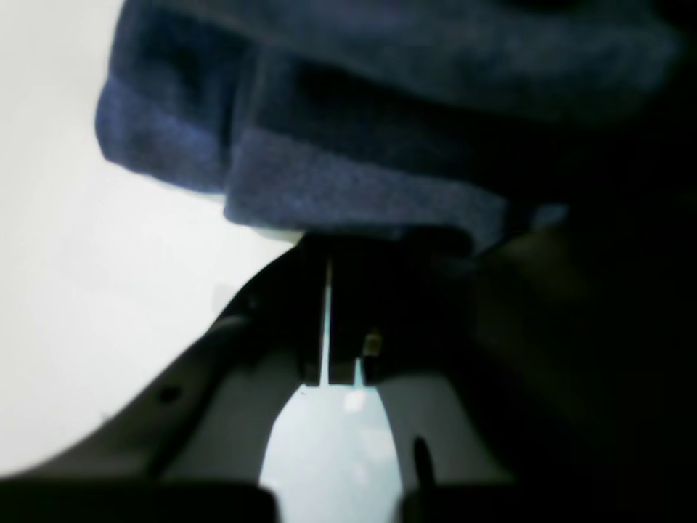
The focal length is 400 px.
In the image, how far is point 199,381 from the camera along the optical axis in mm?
63

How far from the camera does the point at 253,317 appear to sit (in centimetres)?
8.0

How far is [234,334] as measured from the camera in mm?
74

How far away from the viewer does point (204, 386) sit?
0.062 meters

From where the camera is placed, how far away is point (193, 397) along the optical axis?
0.060 metres

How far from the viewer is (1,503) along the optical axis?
0.037m
